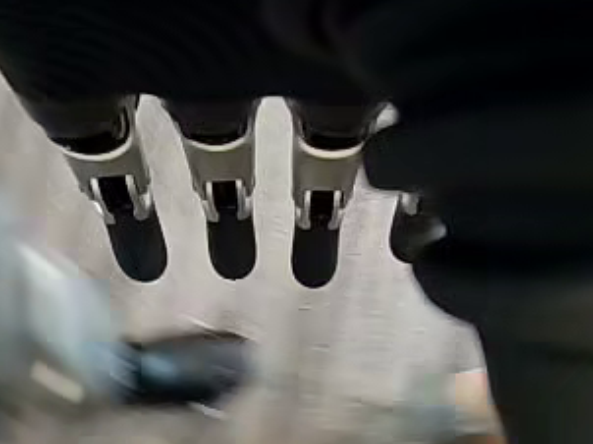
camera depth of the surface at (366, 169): 7.7 centimetres
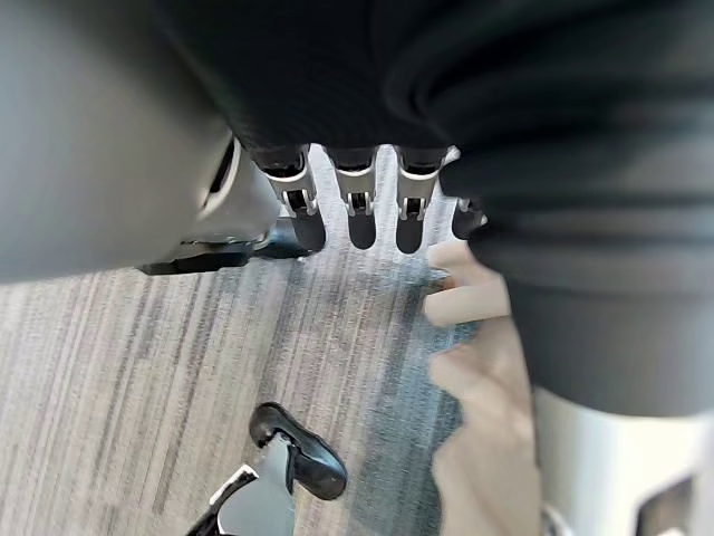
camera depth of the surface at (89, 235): 12.9 centimetres
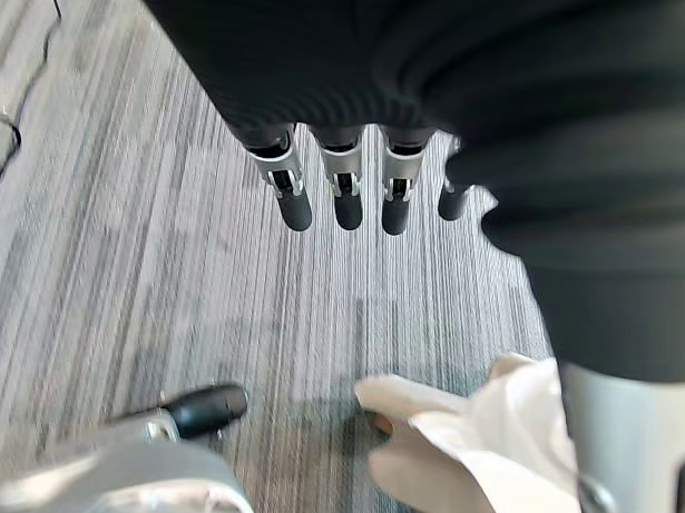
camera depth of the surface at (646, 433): 5.9 centimetres
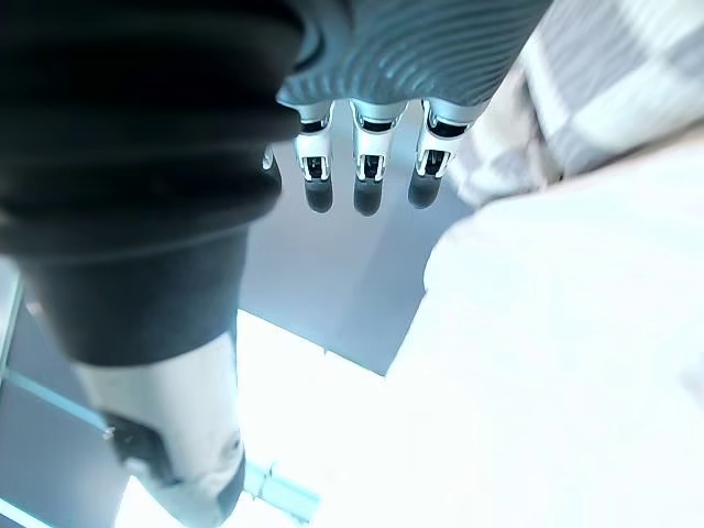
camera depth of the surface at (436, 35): 6.7 centimetres
